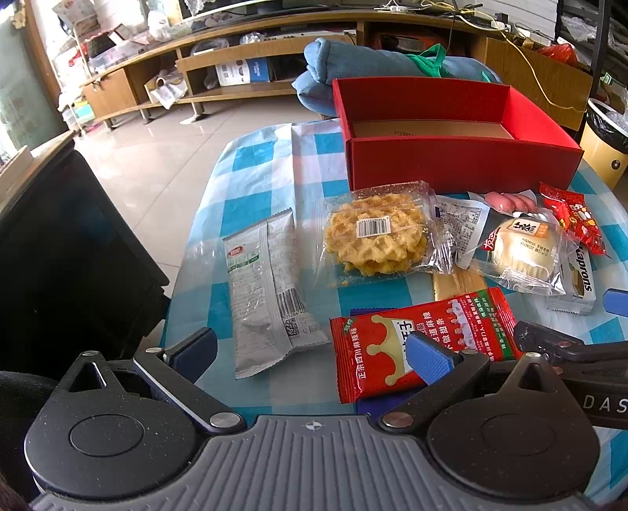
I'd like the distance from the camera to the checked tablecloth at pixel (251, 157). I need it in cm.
The checked tablecloth at pixel (251, 157) sits about 35.5 cm away.
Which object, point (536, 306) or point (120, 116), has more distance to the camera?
Point (120, 116), it's more distant.
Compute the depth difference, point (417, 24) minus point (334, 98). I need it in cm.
Roughly 32.5 cm farther from the camera.
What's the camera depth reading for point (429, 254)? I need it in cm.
Somewhere near 20.4 cm.
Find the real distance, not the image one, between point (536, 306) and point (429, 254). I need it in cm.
I'd say 10.9 cm.
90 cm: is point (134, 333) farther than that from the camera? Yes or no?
no
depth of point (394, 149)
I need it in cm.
Depth: 23.8 cm.
